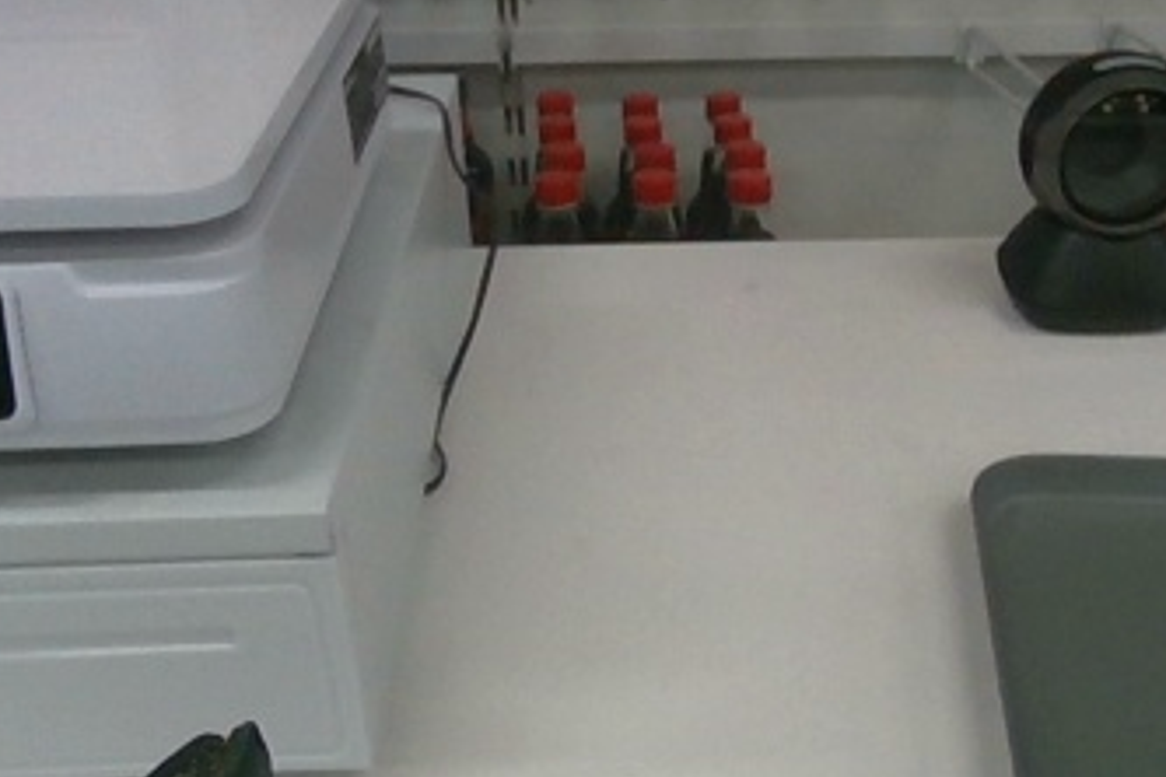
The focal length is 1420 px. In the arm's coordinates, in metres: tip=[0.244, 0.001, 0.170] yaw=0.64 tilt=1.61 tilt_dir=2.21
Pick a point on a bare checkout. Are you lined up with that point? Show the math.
Bare checkout: at (709, 635)
Where the gripper would land if it went straight down: below the image
Error right in the image ~ -0.003 m
Error up in the image ~ 0.330 m
Image right, in the arm's axes = (cos(yaw), sin(yaw)) = (cos(0.64), sin(0.64)) = (0.802, 0.597)
Image up, in the arm's axes = (-sin(yaw), cos(yaw)) = (-0.597, 0.802)
Move = error right * image right + error up * image up = -0.003 * (0.802, 0.597) + 0.330 * (-0.597, 0.802) = (-0.199, 0.263) m
Target = tip + move = (0.244, 0.001) + (-0.199, 0.263) = (0.045, 0.264) m
Length of the move = sqrt((-0.199)**2 + 0.263**2) = 0.330 m
Lined up (within 0.02 m)? 0.330 >= 0.02, so no
